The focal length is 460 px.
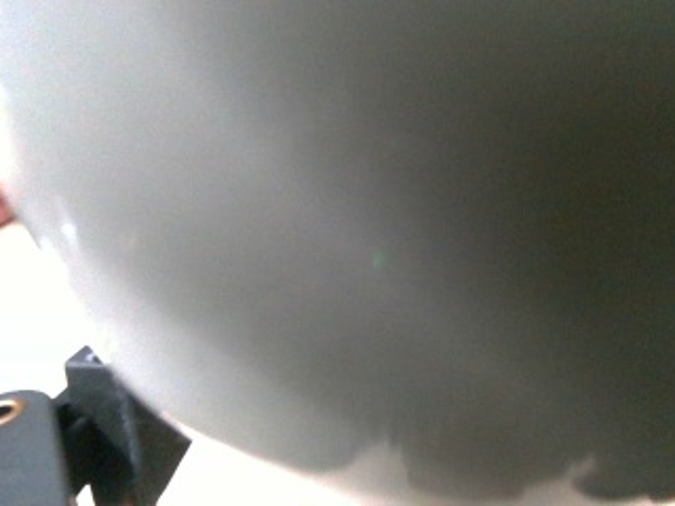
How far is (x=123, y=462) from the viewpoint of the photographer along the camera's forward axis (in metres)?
0.076

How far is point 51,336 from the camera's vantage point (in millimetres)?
276

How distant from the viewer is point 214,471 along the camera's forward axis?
0.644 ft

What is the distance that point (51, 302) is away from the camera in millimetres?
302

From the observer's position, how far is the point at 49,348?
10.52 inches
